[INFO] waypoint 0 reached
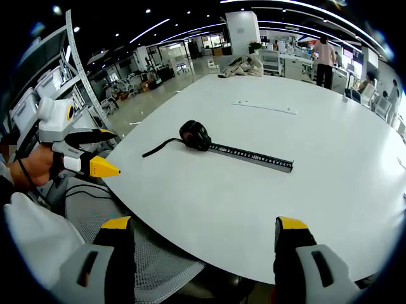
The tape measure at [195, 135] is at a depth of 0.370 m.
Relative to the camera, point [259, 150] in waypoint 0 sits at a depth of 0.364 m.
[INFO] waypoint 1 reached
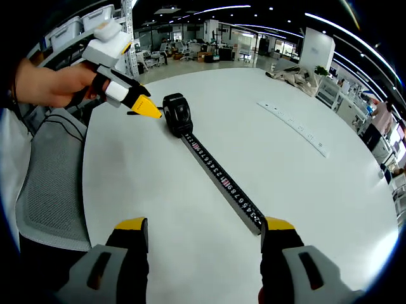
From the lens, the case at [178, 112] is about 0.258 m away.
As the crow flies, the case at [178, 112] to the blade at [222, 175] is 0.150 m.
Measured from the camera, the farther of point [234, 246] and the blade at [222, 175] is the blade at [222, 175].
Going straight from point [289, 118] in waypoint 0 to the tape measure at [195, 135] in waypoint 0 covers 0.377 m.
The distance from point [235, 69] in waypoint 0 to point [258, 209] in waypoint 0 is 1.130 m.
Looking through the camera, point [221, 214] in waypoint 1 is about 0.195 m away.
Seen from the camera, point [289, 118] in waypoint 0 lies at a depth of 0.439 m.
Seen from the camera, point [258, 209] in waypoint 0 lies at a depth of 0.256 m.
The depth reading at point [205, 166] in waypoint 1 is 0.245 m.
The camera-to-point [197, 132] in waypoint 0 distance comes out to 0.366 m.
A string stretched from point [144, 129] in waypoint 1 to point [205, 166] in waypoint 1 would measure 0.195 m.
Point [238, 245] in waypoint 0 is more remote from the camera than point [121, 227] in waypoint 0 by 0.141 m.
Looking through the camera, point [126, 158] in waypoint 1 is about 0.261 m away.
